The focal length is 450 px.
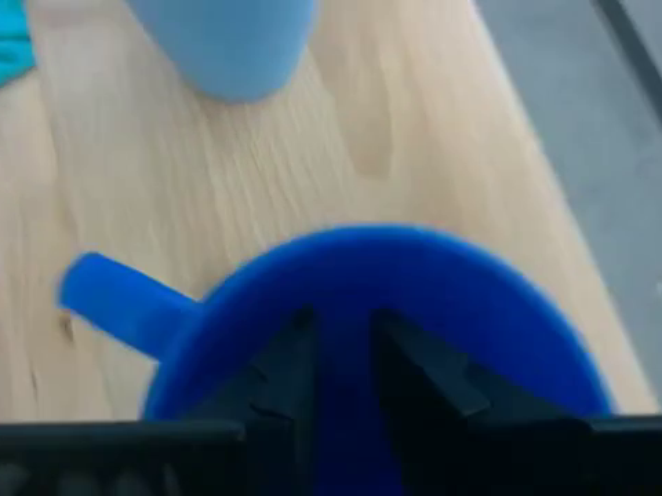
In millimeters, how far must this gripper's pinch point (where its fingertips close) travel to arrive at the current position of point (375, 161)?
98

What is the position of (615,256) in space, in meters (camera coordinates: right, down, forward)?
(0.785, 0.024, 1.265)

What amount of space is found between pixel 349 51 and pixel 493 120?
7.0 cm

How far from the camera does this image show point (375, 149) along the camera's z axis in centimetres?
19.1

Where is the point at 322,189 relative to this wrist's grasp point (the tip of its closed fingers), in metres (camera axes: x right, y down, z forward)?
(-0.009, -0.042, 0.076)

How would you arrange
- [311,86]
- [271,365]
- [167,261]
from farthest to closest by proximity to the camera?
1. [311,86]
2. [167,261]
3. [271,365]

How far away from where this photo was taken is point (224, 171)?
0.183 m

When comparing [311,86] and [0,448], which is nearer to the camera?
[0,448]

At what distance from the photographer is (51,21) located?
0.191 m

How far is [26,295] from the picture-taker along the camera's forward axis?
1.006 feet

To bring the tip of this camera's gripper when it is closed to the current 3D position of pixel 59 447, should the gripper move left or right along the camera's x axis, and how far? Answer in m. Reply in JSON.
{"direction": "left", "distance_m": 0.026}

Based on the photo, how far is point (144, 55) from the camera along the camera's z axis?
0.191m

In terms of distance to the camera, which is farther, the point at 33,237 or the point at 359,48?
the point at 33,237

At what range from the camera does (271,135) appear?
0.188m

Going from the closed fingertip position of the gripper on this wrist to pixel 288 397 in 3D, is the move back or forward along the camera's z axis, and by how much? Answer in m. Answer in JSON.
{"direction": "back", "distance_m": 0.047}

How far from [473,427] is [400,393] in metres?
0.027

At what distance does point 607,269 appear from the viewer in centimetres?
125.5

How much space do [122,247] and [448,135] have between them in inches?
5.65

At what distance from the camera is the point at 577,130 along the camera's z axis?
1.350 metres

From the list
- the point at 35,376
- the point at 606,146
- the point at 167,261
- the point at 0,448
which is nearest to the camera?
the point at 0,448

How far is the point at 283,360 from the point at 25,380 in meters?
0.306

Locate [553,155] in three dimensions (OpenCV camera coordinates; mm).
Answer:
(644, -270, 1324)

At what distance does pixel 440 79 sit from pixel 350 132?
0.049m

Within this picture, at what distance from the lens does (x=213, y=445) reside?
0.112ft

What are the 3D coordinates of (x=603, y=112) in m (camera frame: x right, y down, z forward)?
(0.816, -0.408, 1.371)

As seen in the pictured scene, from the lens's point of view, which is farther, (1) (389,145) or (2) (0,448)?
(1) (389,145)

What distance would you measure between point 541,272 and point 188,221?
145 millimetres
